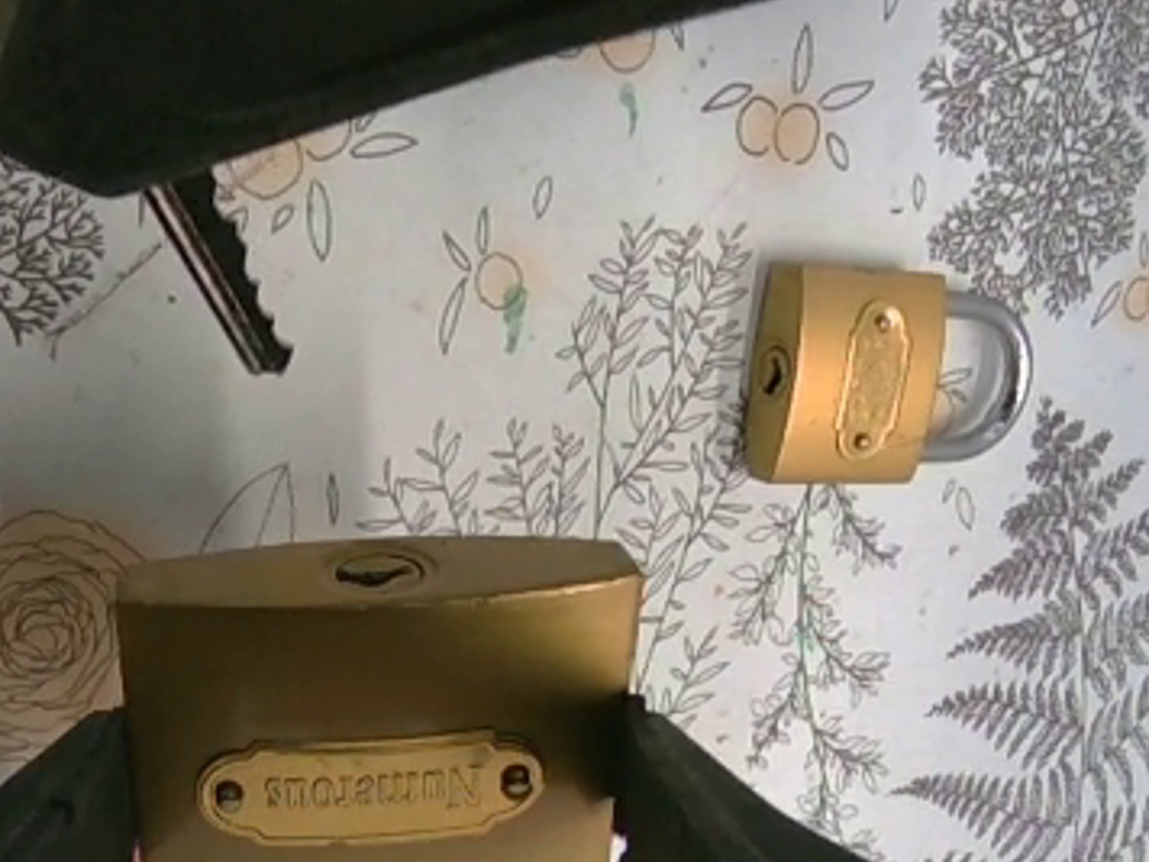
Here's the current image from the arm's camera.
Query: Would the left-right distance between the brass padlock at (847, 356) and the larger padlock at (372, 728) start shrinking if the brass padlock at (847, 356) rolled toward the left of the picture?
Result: Yes.
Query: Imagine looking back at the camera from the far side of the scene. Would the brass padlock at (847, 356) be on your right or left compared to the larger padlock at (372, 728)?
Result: Left.
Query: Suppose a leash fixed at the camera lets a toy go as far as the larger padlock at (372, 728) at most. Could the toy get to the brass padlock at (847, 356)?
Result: No.
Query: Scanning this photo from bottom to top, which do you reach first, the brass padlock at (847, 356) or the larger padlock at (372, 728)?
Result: The larger padlock.
